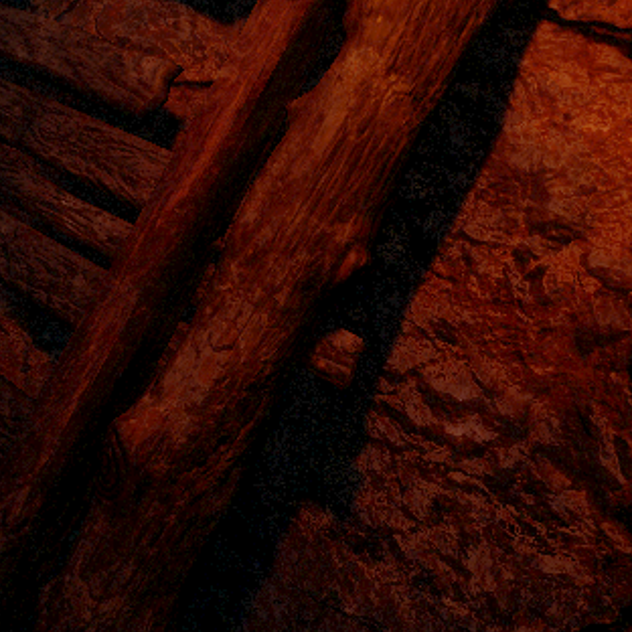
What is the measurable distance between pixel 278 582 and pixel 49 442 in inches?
39.7

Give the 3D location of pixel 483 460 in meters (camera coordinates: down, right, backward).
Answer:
(0.53, 0.60, -2.31)

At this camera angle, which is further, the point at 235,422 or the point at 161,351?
the point at 161,351

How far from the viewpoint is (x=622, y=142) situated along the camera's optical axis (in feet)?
7.00

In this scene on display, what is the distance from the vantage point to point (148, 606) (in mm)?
1733

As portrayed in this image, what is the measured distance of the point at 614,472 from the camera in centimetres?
207

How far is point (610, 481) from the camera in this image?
6.81 ft

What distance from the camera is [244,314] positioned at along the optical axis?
5.75 feet

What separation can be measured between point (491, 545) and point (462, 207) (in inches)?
48.1

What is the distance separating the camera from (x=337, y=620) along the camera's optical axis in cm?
234

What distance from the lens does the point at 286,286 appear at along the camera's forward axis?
1.76m

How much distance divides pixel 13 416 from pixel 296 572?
1.18 m

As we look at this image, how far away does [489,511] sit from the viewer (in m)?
2.27

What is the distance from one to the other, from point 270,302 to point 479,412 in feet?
3.22

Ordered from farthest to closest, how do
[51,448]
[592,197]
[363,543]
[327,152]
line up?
1. [363,543]
2. [592,197]
3. [51,448]
4. [327,152]

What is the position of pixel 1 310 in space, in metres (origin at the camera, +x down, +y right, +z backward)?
(-0.01, -1.29, -2.68)

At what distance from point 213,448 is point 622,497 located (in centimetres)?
132

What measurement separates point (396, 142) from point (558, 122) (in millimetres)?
812

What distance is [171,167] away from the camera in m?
2.03

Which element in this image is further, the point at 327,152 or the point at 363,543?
the point at 363,543

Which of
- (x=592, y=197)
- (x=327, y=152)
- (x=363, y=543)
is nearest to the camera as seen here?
(x=327, y=152)

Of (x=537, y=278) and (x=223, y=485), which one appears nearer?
(x=223, y=485)

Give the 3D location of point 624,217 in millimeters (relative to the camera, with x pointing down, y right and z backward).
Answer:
(-315, 1008, -2110)
